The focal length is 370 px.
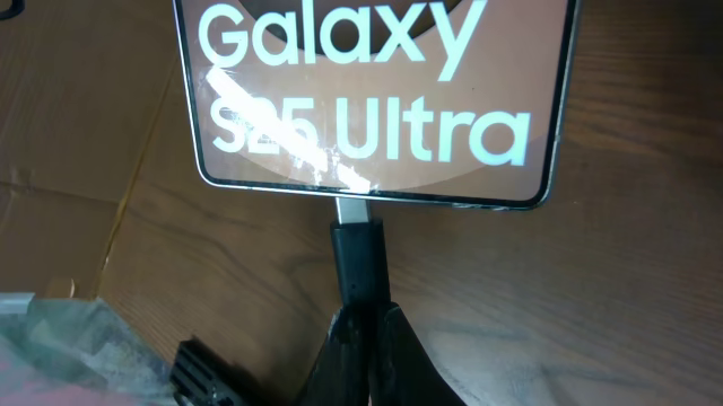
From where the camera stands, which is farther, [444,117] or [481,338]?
[481,338]

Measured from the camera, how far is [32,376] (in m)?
0.74

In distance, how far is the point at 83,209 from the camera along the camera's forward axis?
0.74 m

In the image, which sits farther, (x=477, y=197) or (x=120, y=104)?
(x=120, y=104)

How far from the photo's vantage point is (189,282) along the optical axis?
60.7cm

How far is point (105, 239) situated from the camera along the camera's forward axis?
0.78 metres

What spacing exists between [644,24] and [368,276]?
0.39 metres

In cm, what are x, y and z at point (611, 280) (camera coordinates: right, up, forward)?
(21.0, -6.5, 30.1)

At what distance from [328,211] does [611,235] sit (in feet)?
1.00

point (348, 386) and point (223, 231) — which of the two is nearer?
point (348, 386)

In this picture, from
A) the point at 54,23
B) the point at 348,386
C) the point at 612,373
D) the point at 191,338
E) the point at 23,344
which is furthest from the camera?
the point at 23,344

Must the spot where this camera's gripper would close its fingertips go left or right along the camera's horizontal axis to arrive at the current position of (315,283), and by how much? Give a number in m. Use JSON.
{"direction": "left", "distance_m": 0.053}

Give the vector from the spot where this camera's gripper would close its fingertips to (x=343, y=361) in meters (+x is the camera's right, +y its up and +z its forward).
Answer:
(-0.002, 0.005, -0.026)

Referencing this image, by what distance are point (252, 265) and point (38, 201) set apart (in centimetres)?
48.6

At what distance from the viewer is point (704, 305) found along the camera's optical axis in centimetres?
26.8

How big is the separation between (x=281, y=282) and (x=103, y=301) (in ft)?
1.70

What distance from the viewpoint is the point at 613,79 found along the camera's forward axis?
12.99 inches

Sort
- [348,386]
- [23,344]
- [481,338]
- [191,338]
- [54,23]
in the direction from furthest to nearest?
[23,344]
[54,23]
[191,338]
[481,338]
[348,386]

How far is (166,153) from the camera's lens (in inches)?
28.86

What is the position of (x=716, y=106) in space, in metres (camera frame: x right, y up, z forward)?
(0.284, 0.075, 0.288)

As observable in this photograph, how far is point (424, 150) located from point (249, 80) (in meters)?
0.04

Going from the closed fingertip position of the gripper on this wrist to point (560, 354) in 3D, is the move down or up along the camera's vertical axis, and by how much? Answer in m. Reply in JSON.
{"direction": "down", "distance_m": 0.096}

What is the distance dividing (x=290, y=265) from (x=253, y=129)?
433mm

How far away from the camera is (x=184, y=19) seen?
0.245ft

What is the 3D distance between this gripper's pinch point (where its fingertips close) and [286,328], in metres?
0.41

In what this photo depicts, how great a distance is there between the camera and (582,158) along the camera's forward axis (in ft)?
1.08

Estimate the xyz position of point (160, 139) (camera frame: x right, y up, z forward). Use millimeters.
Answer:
(-411, 130, 760)
